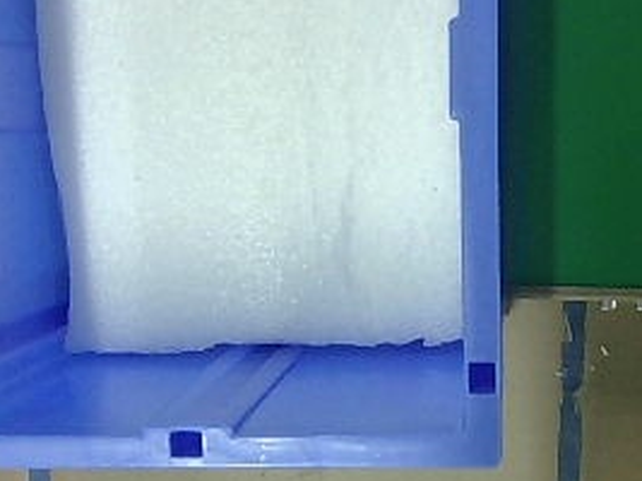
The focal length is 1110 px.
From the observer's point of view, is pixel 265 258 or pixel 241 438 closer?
pixel 241 438

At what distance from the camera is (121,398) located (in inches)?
16.20

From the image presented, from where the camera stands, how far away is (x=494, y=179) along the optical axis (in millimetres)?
339

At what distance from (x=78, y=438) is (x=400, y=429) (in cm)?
10.4

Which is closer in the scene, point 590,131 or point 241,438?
point 241,438

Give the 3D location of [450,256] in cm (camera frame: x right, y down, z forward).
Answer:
(5.2, 0.6, 44.5)

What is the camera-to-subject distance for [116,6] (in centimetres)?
45.6

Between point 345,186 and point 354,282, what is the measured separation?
0.039m

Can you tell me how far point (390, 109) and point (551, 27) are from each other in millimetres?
77

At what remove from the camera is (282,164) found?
1.483 feet

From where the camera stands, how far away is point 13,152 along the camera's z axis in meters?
0.447

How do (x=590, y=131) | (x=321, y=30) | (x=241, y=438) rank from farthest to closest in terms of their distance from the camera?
(x=321, y=30)
(x=590, y=131)
(x=241, y=438)

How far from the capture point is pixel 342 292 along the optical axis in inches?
17.85

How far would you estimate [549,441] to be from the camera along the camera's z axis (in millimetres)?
482

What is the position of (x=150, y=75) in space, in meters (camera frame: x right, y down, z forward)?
(-0.066, -0.064, 0.457)

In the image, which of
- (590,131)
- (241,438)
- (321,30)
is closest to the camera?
(241,438)

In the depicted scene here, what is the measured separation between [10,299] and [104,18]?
115mm

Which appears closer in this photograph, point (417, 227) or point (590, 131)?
point (590, 131)

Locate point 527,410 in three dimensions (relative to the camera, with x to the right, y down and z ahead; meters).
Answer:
(0.091, 0.074, 0.481)

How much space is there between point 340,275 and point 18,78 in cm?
14.5

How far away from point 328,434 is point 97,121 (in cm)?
17.4

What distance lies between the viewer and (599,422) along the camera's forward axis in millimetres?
477

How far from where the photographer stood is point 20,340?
0.449m
